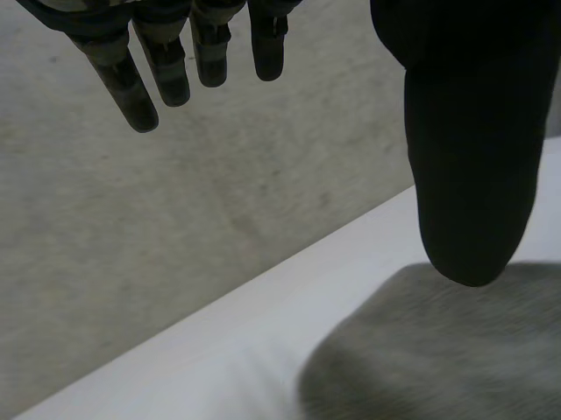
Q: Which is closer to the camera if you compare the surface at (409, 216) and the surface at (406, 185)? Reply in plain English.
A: The nearer one is the surface at (409, 216).
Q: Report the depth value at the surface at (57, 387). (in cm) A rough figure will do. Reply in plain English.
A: Depth: 56 centimeters.
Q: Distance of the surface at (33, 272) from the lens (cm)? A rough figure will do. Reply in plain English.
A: Approximately 55 centimeters.
